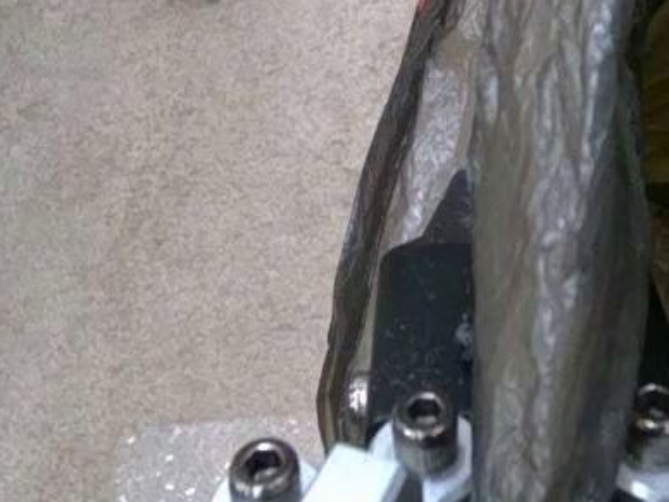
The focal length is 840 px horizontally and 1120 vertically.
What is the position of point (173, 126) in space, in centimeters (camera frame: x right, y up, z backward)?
(-12.6, 7.5, -68.7)

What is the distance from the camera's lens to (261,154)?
661mm

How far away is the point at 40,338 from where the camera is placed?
0.620 metres

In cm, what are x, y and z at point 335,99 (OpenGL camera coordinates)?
(0.2, 9.1, -67.4)

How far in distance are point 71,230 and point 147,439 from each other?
152mm

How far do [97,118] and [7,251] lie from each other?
10.4 cm

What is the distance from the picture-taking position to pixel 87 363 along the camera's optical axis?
60.5 centimetres

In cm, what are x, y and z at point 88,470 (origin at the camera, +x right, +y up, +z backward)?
(-15.5, -10.4, -57.1)

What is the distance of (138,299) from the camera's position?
2.038ft

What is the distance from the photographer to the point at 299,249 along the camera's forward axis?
2.024 feet

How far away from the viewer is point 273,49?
0.707 metres

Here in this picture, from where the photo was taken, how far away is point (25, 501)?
22.41 inches

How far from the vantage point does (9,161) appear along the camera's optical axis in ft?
2.275

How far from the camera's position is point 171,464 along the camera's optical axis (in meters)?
0.560
